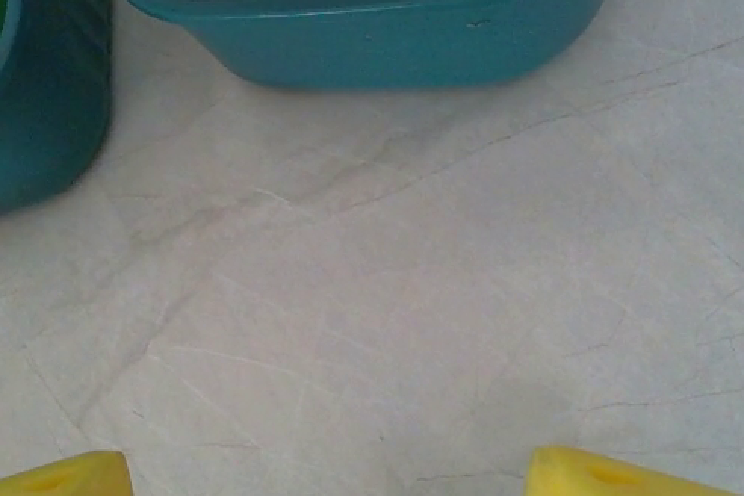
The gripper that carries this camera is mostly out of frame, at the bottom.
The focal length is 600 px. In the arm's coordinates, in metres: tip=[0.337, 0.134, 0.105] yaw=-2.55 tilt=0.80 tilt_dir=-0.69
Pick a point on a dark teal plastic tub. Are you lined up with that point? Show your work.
Dark teal plastic tub: at (415, 35)
Going straight down, the gripper lands at: (414, 460)
Error right in the picture ≈ 0.015 m
Error up in the picture ≈ 0.110 m
Picture right, in the arm's axes = (cos(yaw), sin(yaw)) = (cos(-2.55), sin(-2.55)) = (-0.830, -0.558)
Picture up, in the arm's axes = (-sin(yaw), cos(yaw)) = (0.558, -0.830)
Move = error right * picture right + error up * picture up = 0.015 * (-0.830, -0.558) + 0.110 * (0.558, -0.830) = (0.049, -0.100) m
Goal = tip + move = (0.337, 0.134) + (0.049, -0.100) = (0.386, 0.034) m
Distance to move = sqrt(0.049^2 + (-0.100)^2) = 0.111 m
Lined up (within 0.02 m)? 0.111 >= 0.02, so no
